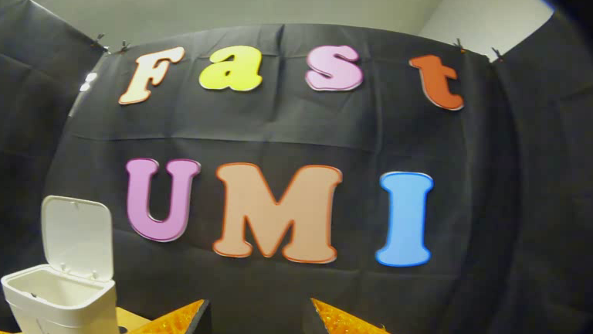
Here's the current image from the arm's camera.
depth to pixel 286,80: 84 centimeters
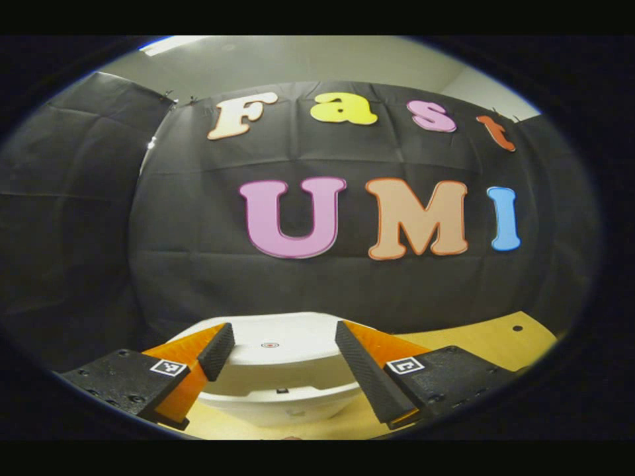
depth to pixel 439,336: 55 centimeters
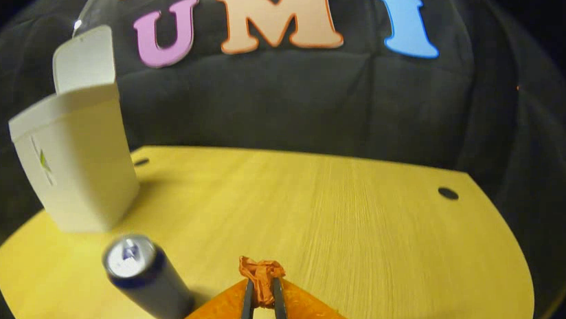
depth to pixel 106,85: 29 centimeters
